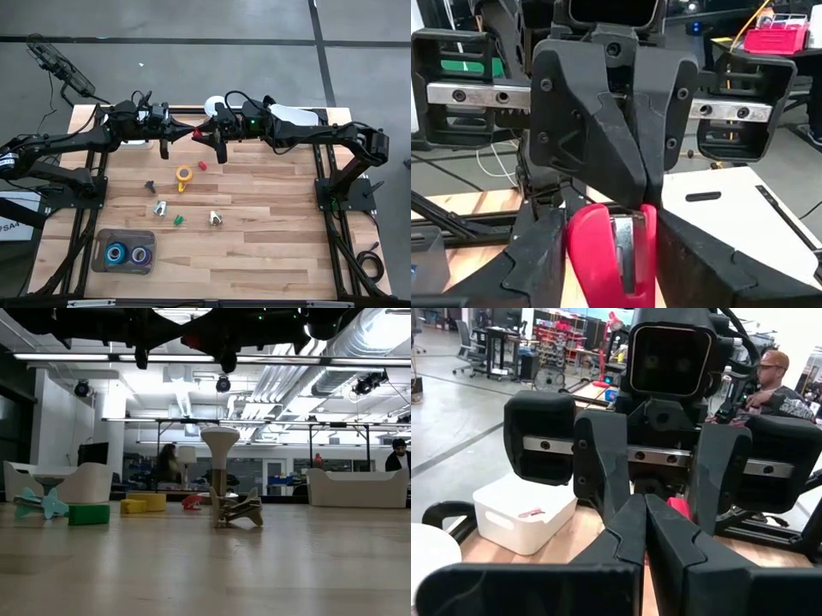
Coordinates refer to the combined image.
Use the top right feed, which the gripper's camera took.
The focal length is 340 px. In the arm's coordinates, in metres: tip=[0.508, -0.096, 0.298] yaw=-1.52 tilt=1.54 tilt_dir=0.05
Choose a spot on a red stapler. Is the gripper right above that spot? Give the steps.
Red stapler: at (611, 268)
Where the gripper would land: (612, 219)
Gap right in the picture ≈ -0.003 m
Gap up in the picture ≈ -0.018 m
Picture right, in the arm's axes = (cos(yaw), sin(yaw)) = (cos(-1.52), sin(-1.52)) = (0.051, -0.999)
Picture up, in the arm's axes = (-sin(yaw), cos(yaw)) = (0.999, 0.051)
Move = gap right × picture right + gap up × picture up = -0.003 × (0.051, -0.999) + (-0.018) × (0.999, 0.051) = (-0.018, 0.002) m
Goal = tip + move = (0.508, -0.096) + (-0.018, 0.002) = (0.490, -0.094) m
Distance to move = √((-0.018)² + 0.002²) = 0.018 m
Lined up (within 0.02 m)? 0.018 < 0.02, so yes
